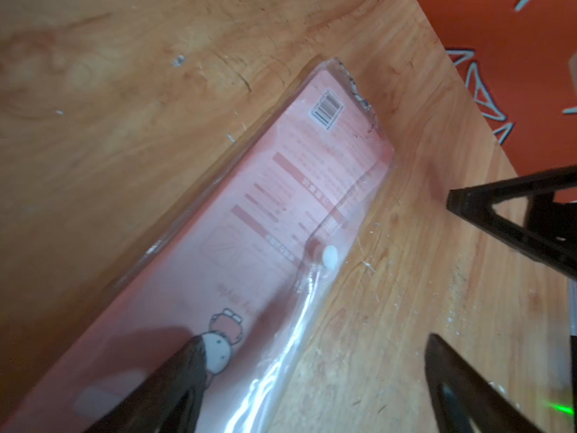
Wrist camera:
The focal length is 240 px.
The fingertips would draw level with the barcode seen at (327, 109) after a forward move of 4.9 inches.
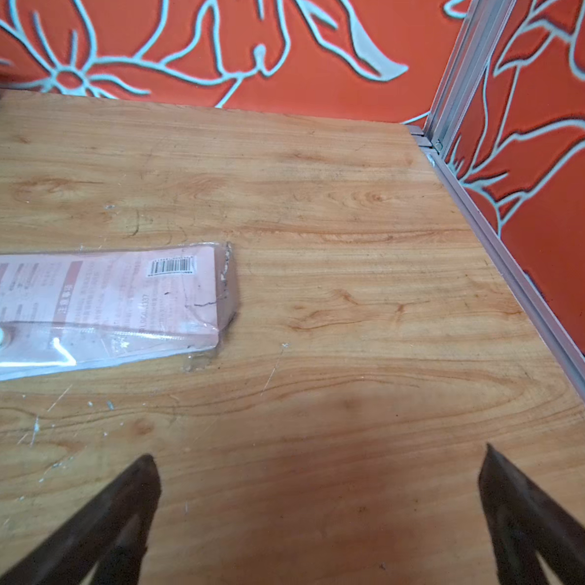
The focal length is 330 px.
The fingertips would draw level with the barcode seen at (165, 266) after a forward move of 5.4 inches.
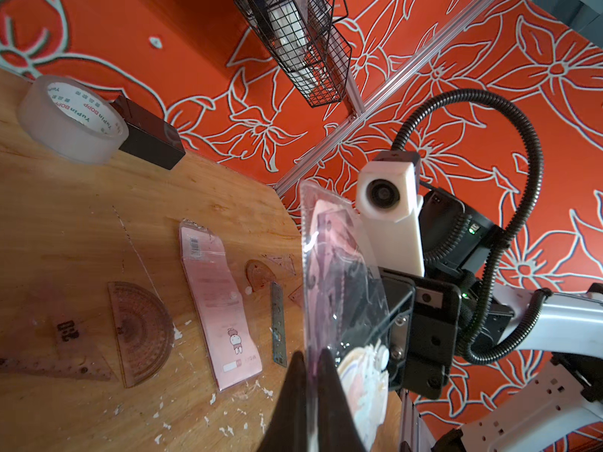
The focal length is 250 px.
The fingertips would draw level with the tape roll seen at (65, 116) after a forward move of 9.6 inches.
